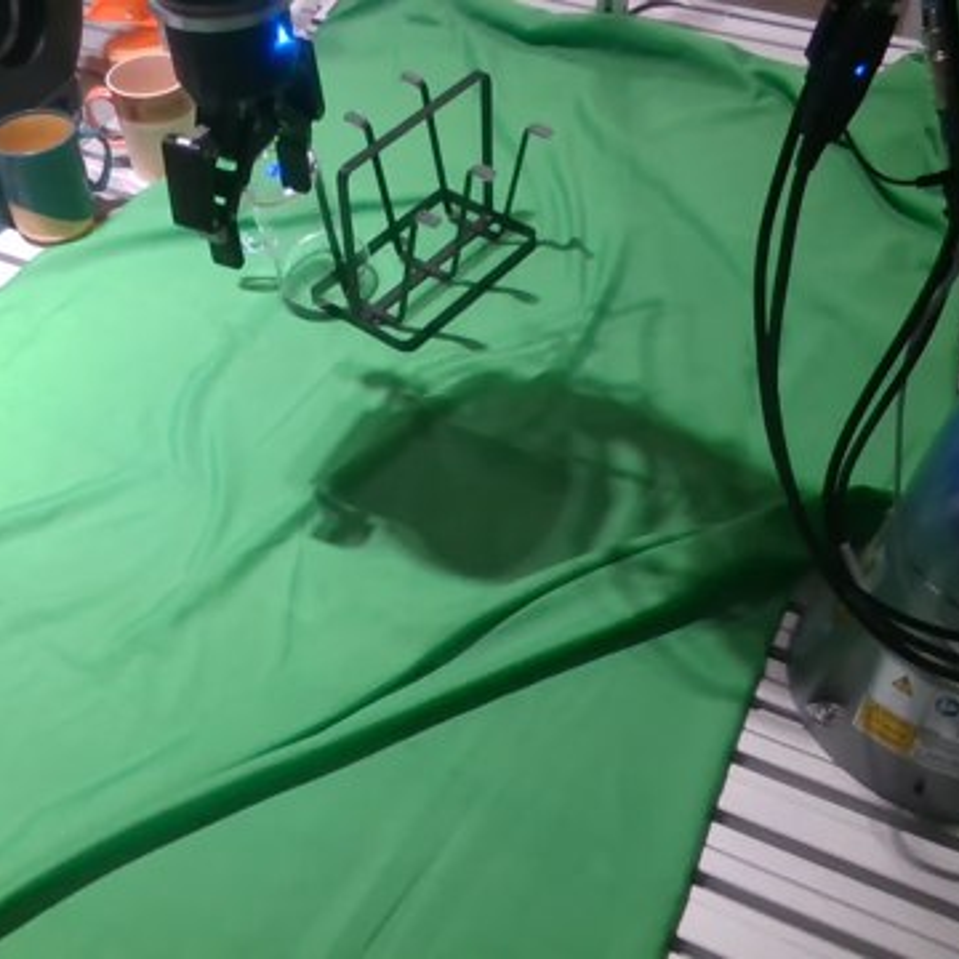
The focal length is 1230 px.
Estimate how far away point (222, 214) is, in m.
0.770
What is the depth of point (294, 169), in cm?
85.1
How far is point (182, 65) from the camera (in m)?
0.723
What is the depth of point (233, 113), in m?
0.746
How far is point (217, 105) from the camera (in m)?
0.732
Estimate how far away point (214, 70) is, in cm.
71.5
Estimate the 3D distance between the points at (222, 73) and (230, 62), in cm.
0.9
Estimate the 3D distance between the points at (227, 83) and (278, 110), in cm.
6.0
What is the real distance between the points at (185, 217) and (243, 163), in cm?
4.9
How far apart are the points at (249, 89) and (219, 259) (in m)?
0.119
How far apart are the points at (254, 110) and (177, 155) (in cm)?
6.6
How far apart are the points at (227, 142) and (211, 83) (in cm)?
3.9
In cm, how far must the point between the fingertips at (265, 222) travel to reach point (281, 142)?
5.6
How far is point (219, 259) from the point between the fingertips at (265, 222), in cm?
5.7
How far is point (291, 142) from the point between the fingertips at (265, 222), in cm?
5.7
